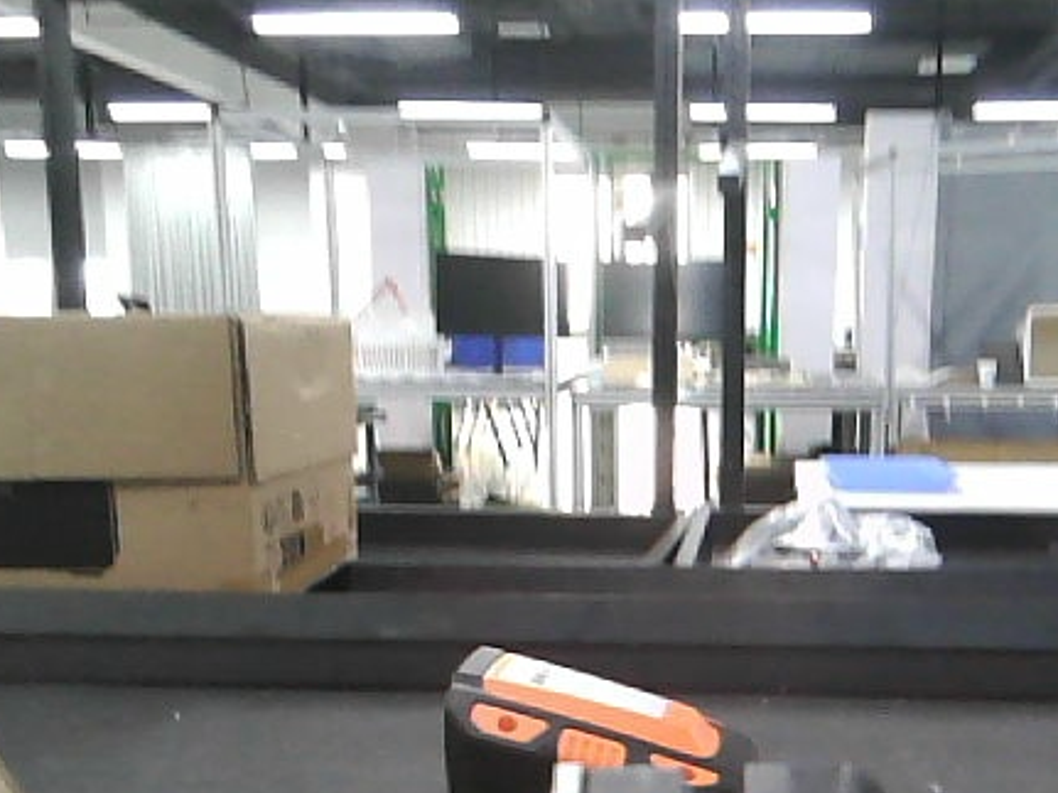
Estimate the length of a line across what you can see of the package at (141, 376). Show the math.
True span ≈ 13.3 cm
Edges: (141, 315), (141, 479)
Span in the image = 479 - 315 = 164 px
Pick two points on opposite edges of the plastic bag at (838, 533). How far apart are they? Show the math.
True span ≈ 27.6 cm
Edges: (745, 533), (931, 533)
Span in the image = 931 - 745 = 186 px
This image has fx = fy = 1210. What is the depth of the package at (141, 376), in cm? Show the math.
Distance from the camera = focal length · true span / span in the image = 1210 · 13.3 / 164 = 98.1 cm
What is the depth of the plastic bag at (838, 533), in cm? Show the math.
Distance from the camera = focal length · true span / span in the image = 1210 · 27.6 / 186 = 179.5 cm
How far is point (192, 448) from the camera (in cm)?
99.6
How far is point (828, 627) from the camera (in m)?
0.959
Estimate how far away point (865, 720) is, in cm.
91.0
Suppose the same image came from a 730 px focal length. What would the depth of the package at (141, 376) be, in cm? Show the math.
Distance from the camera = focal length · true span / span in the image = 730 · 13.3 / 164 = 59.2 cm
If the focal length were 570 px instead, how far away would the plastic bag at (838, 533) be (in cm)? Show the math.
Distance from the camera = focal length · true span / span in the image = 570 · 27.6 / 186 = 84.6 cm
